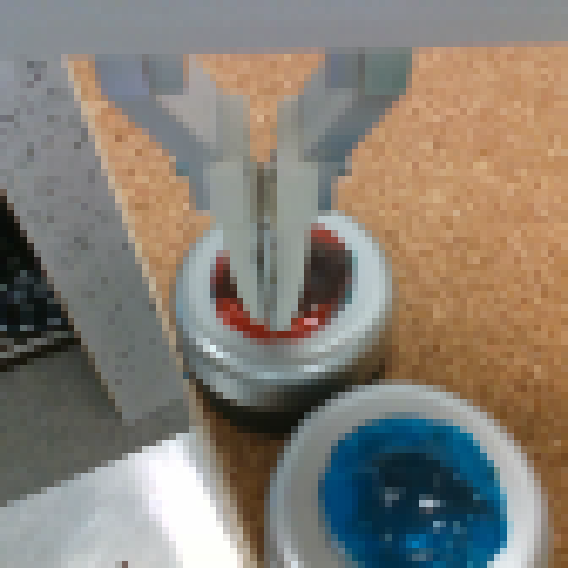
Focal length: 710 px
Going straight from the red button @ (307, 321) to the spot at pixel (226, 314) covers 2.3 centimeters.
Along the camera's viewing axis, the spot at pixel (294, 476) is 17.6 centimeters out.
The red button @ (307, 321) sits 20.3 centimeters from the camera.
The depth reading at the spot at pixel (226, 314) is 20.5 centimeters.
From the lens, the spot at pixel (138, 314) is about 107.2 centimeters away.
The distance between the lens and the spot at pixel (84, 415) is 123.2 centimeters.
